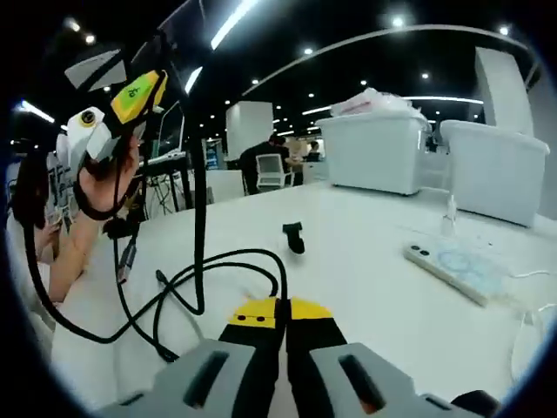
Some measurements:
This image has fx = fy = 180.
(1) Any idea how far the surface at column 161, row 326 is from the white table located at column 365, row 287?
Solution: That's roughly 0.2 m.
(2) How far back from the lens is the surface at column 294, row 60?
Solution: About 2.6 m.
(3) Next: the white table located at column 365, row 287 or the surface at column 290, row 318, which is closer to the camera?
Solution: The surface at column 290, row 318 is closest.
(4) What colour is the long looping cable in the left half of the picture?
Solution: The cable is black.
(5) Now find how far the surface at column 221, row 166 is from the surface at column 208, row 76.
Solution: Somewhere around 2.9 m.
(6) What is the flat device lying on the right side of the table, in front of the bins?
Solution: a smartphone
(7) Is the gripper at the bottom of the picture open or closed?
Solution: The gripper looks closed, with its tips nearly touching.
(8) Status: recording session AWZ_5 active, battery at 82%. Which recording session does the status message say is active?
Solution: The active recording session is AWZ_5.
